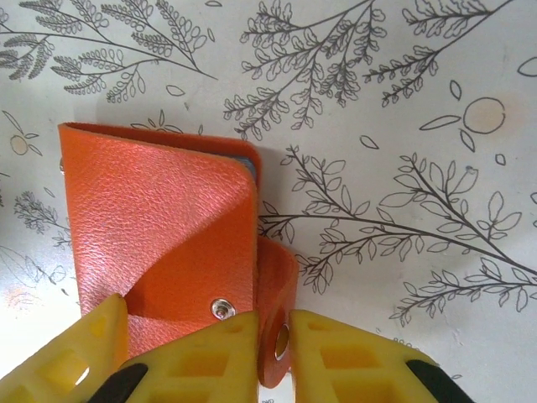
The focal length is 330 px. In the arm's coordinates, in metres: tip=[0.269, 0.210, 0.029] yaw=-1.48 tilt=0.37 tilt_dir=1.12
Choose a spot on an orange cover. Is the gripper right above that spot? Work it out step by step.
Orange cover: pixel (163, 207)
Where the gripper would land: (275, 326)
Offset right in the picture ≈ -0.036 m
Offset up in the picture ≈ 0.032 m
Picture right, in the arm's axes = (cos(yaw), sin(yaw)) = (cos(-1.48), sin(-1.48)) = (0.091, -0.996)
Picture up, in the arm's axes = (-sin(yaw), cos(yaw)) = (0.996, 0.091)
Move = offset right * picture right + offset up * picture up = -0.036 * (0.091, -0.996) + 0.032 * (0.996, 0.091) = (0.029, 0.039) m
Target = tip + move = (0.269, 0.210) + (0.029, 0.039) = (0.298, 0.249) m
Distance to move = sqrt(0.029^2 + 0.039^2) = 0.049 m
Lined up (within 0.02 m)? 0.049 >= 0.02, so no
